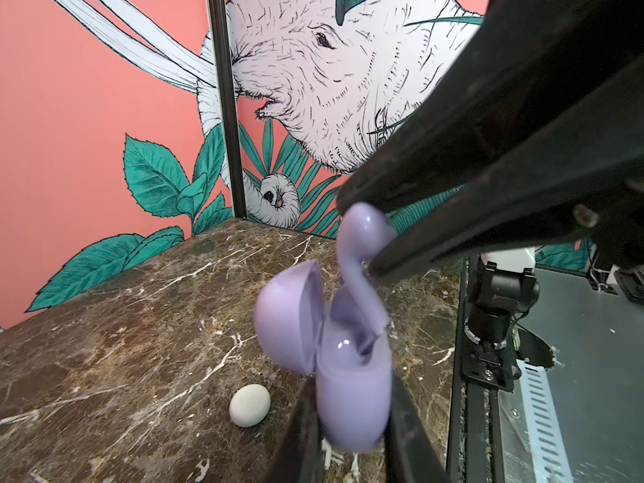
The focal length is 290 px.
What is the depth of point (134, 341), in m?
0.48
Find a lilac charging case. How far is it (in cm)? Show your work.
Pixel: (330, 341)
Opposite edges: (255, 324), (386, 328)
Span in pixels = √((386 − 255)² + (328 − 324)²) = 131 px
True span ≈ 3.5 cm
Depth = focal length × true span / span in pixels = 290 × 3.5 / 131 = 7.7 cm
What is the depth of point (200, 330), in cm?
50.5
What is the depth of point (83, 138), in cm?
59.4
